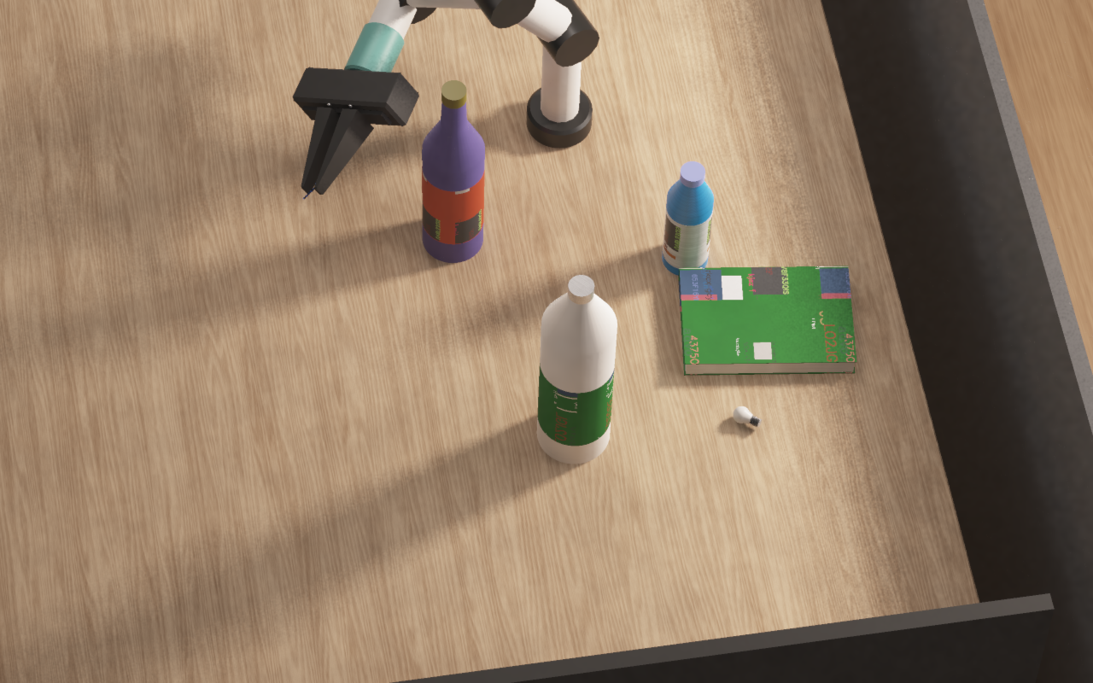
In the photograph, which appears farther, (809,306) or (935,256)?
(935,256)

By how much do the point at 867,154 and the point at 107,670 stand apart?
5.131ft

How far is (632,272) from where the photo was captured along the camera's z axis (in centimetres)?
498.5

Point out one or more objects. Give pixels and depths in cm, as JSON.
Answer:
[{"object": "bottle", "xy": [452, 182], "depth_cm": 484.6}]

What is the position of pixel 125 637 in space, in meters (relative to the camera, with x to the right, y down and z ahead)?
(-0.488, 0.343, 4.679)

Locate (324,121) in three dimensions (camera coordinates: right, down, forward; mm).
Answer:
(-273, -270, 4954)

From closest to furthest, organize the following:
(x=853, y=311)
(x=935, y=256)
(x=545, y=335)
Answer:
(x=545, y=335)
(x=853, y=311)
(x=935, y=256)

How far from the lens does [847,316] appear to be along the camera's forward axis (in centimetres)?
492.6

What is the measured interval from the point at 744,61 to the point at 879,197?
55.8 centimetres

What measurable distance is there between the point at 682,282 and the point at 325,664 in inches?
26.66

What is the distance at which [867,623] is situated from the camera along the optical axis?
14.403 feet

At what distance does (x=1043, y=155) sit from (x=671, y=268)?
3.768 ft

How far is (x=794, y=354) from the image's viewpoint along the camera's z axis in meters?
4.892

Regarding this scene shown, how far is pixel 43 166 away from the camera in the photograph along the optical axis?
16.580ft

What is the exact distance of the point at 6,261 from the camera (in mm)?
4971

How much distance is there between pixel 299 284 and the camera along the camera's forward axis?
16.282ft

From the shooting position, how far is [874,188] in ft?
18.655

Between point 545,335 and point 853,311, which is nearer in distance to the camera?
point 545,335
